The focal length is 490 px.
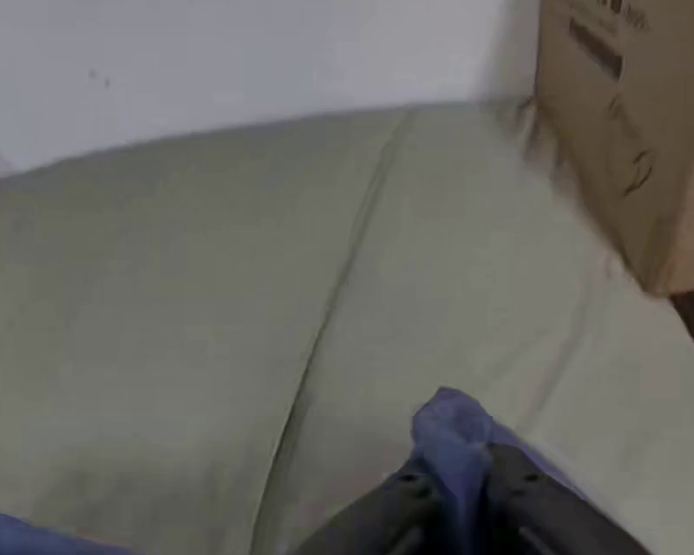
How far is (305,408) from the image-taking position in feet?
1.607

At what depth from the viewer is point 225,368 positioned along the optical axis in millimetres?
543

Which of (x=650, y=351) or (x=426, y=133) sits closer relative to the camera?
(x=650, y=351)

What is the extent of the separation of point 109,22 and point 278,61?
14.94 inches

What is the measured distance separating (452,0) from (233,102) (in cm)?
49.6

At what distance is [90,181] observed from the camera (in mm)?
953

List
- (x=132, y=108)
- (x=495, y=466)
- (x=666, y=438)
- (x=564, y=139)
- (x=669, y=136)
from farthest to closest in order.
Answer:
1. (x=132, y=108)
2. (x=564, y=139)
3. (x=669, y=136)
4. (x=666, y=438)
5. (x=495, y=466)

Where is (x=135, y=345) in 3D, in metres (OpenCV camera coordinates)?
(-0.269, 0.086, 0.593)

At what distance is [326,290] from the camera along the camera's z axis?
1.991ft

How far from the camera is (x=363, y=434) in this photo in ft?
1.503

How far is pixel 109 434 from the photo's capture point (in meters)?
0.502

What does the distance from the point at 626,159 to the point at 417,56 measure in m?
0.531

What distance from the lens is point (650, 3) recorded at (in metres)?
0.414

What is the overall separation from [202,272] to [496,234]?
404 mm

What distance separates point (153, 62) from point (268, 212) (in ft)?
1.607

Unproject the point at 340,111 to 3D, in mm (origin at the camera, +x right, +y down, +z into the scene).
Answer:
(-22, -342, 991)

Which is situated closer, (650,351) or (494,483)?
(494,483)

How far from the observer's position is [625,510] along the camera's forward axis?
1.131 ft

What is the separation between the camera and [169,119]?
40.57 inches

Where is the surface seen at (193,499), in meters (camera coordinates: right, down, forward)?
(-0.154, 0.208, 0.435)

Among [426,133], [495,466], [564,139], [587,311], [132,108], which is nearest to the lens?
[495,466]

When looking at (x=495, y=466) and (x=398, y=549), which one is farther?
(x=495, y=466)

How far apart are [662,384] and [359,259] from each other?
1.291 feet
